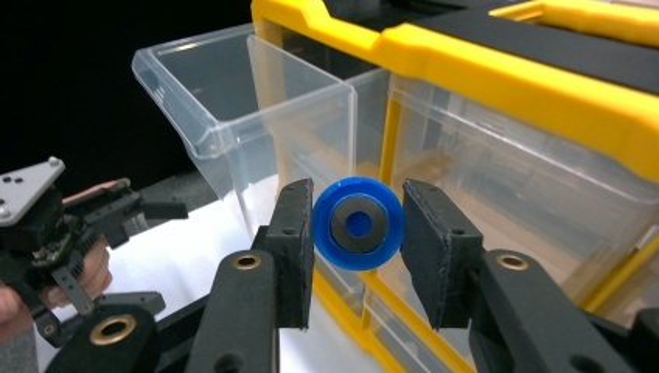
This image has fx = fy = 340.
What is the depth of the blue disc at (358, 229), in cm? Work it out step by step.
True size ≈ 2.5 cm
Edges: (358, 177), (358, 269)
Size in the image = 269 − 177 = 92 px
Depth = focal length × true size / size in the image = 340 × 2.5 / 92 = 9.2 cm
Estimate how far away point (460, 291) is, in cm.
7.5
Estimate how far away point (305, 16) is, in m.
0.198
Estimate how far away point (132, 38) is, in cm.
108.9
